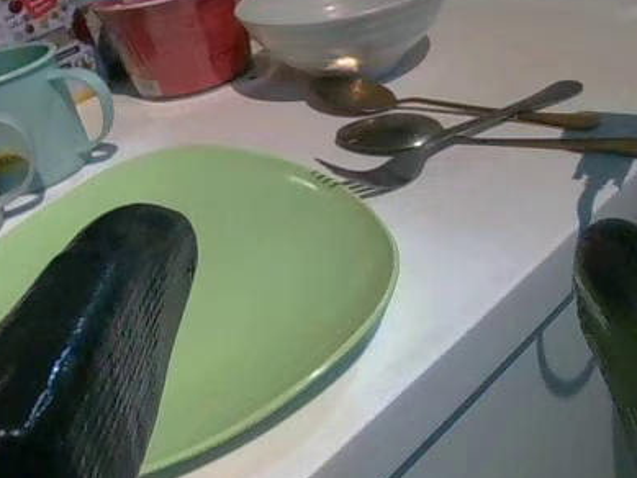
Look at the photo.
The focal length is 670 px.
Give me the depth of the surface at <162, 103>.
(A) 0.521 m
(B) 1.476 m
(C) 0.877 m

(A)

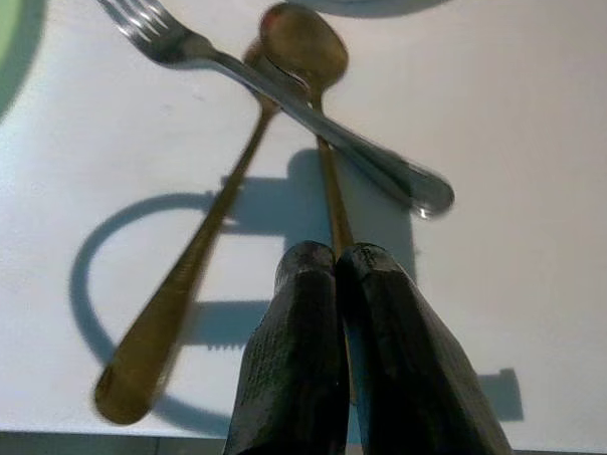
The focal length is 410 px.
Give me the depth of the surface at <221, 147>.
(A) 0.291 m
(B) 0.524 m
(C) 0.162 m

(C)

